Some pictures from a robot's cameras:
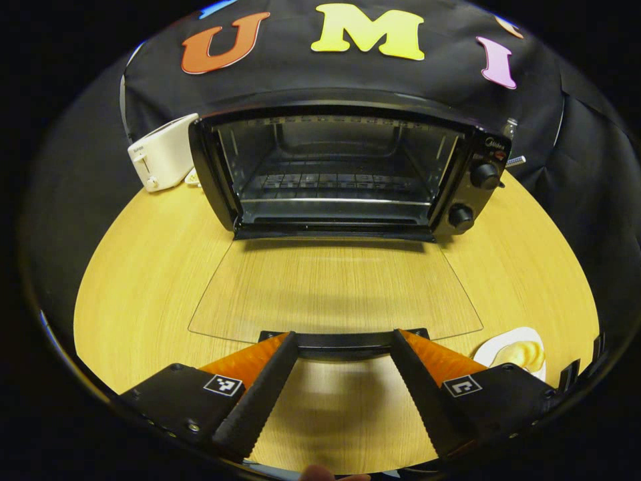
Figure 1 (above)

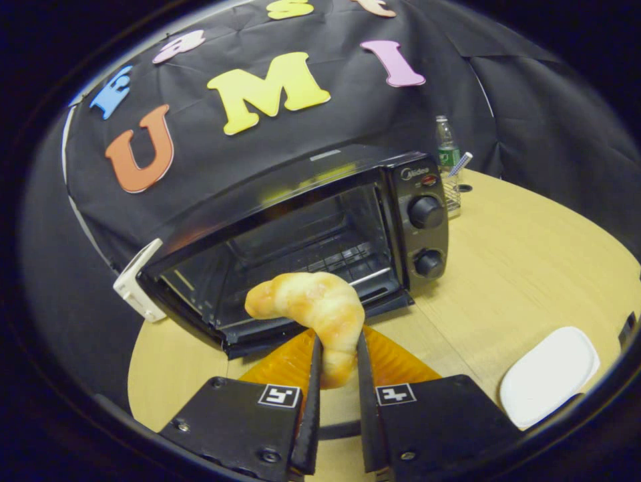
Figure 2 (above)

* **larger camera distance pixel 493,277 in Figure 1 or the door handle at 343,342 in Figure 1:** Pixel 493,277 in Figure 1.
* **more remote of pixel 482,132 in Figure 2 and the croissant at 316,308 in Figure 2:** Pixel 482,132 in Figure 2.
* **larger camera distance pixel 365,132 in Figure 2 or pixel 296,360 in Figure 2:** Pixel 365,132 in Figure 2.
